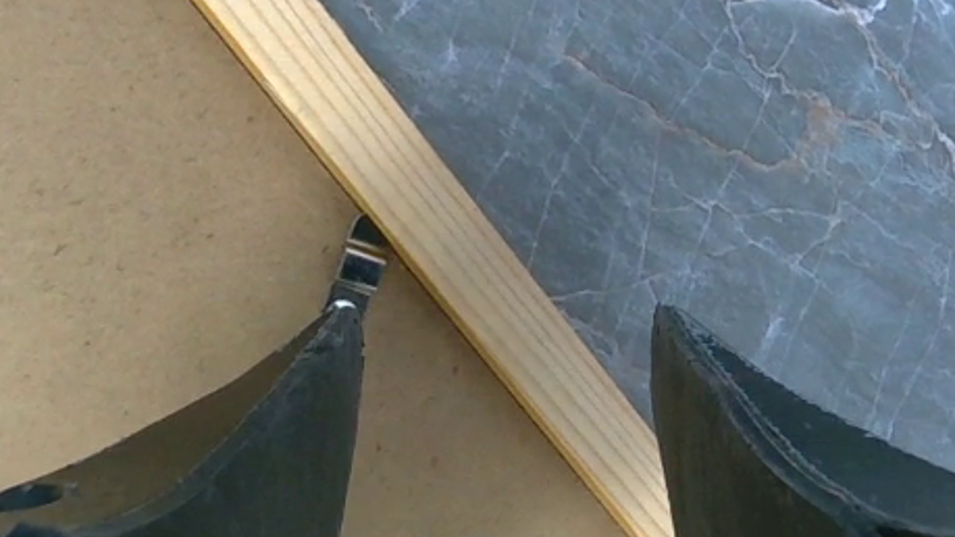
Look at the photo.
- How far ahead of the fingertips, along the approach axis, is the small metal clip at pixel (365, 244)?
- Approximately 1.7 cm.
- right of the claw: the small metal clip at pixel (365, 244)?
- Nope.
